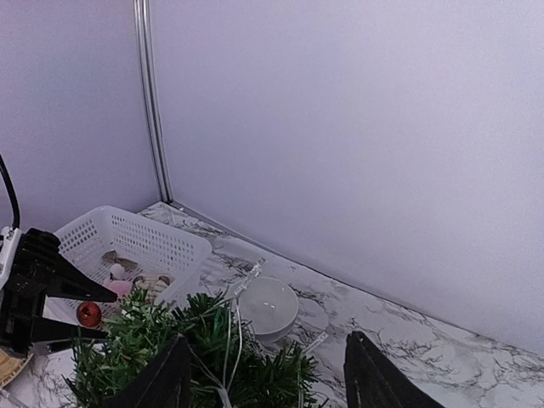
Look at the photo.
**Question:** Point (x=480, y=150) is it farther from camera than point (x=250, y=101)? Answer yes or no.
**Answer:** No

**Question:** Distance of point (x=96, y=226) from the lens? (Unit: meters)
**Answer:** About 0.604 m

**Question:** what depth is point (x=189, y=181) at
(Unit: meters)
**Answer:** About 0.775 m

